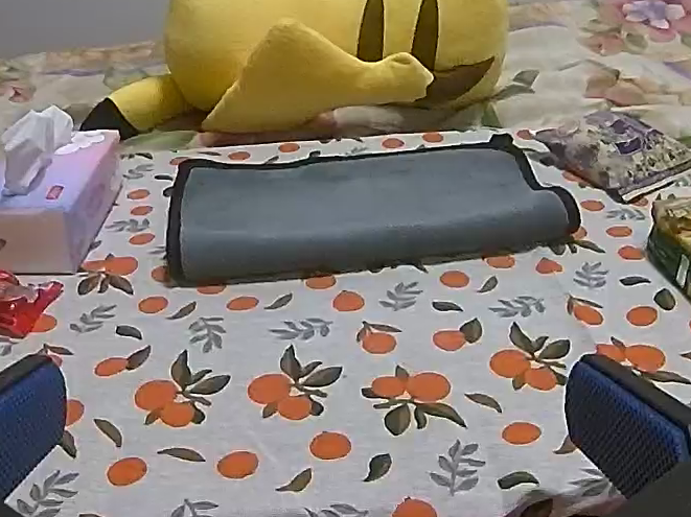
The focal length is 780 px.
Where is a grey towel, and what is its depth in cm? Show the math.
Position in the image: (368, 210)
Opposite edges: (170, 224), (566, 192)
Span in the image = √((566 − 170)² + (224 − 192)²) = 397 px
Real span ≈ 30.5 cm
Depth = focal length × real span / span in the image = 780 × 30.5 / 397 = 59.9 cm
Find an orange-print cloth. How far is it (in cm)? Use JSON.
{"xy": [379, 408], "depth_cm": 41.4}
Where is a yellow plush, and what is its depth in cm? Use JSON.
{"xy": [293, 22], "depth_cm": 73.7}
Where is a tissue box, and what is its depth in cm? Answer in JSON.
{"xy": [43, 230], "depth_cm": 54.1}
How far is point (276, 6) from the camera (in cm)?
80.1
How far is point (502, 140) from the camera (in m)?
0.751
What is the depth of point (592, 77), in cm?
96.4
